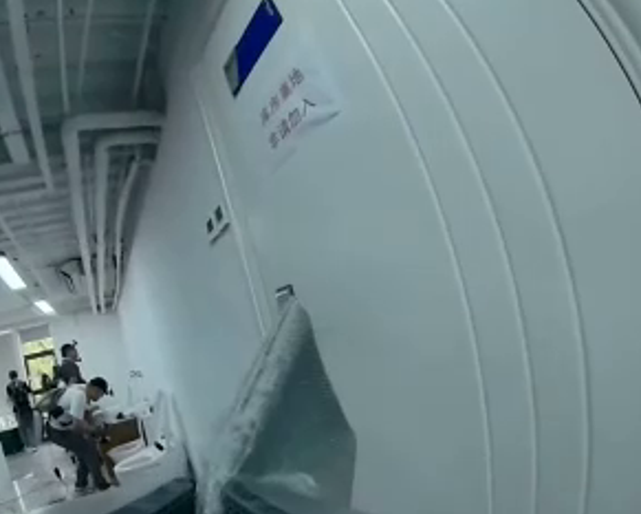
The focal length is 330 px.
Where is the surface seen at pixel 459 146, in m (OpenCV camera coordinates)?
(0.209, -0.164, 0.512)

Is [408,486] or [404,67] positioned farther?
[408,486]

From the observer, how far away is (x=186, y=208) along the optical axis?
1.503 meters

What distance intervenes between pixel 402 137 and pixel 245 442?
1.879 ft

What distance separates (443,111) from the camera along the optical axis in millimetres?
520

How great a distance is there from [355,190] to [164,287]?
187.3 centimetres

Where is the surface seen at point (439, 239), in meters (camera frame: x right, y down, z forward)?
(0.190, -0.030, 0.555)

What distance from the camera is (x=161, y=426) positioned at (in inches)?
98.43

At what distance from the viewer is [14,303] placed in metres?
2.903

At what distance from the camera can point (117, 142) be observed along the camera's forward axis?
1.546m

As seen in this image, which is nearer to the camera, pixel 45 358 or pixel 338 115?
pixel 338 115

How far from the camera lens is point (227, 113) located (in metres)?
0.999

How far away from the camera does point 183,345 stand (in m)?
1.949

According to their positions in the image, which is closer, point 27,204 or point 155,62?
point 155,62

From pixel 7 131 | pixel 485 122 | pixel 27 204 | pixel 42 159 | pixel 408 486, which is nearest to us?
pixel 485 122

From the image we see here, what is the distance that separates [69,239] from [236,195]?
111.78 inches

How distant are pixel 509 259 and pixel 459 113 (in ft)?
0.710

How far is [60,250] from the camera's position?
9.168 ft

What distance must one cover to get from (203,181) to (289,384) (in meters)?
1.287

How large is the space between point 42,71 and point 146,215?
4.018 ft

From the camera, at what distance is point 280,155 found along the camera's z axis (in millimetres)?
832

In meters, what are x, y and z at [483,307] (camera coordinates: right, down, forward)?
(0.248, 0.068, 0.509)

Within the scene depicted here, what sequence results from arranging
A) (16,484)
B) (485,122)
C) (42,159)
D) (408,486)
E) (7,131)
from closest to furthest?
(485,122) < (408,486) < (7,131) < (42,159) < (16,484)
